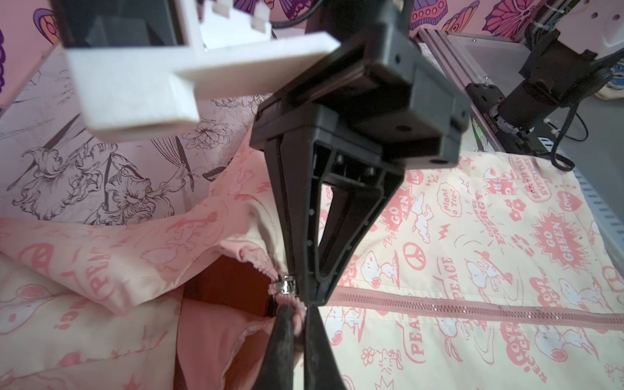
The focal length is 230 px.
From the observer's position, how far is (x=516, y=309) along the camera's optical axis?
0.870ft

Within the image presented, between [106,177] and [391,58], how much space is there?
314mm

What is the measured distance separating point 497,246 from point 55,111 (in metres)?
0.58

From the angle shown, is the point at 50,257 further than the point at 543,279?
No

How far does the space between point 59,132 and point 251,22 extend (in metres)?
0.33

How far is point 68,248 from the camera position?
16.5cm

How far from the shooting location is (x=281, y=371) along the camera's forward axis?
0.205 feet

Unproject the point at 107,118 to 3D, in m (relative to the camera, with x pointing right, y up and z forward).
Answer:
(-0.055, 0.019, 0.059)

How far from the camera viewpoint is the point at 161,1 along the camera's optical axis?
0.198 feet

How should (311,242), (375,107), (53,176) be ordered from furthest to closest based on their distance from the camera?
(53,176) → (311,242) → (375,107)

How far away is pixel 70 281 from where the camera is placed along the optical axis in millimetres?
153

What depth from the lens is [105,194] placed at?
0.793ft

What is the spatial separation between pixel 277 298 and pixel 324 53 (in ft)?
0.32

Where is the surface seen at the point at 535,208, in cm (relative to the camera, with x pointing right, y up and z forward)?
(32.2, -1.7, 35.1)

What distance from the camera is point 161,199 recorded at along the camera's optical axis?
0.25 meters

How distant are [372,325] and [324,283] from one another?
0.14m

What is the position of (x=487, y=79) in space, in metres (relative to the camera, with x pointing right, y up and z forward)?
(0.382, 0.238, 0.516)

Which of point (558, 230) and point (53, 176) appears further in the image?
point (558, 230)

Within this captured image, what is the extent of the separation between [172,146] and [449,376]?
0.38 m

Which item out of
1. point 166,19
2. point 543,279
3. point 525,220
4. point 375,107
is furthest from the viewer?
point 525,220

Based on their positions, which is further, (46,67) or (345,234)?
(46,67)

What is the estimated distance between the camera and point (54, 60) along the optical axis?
0.32 m

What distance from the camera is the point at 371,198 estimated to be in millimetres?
124
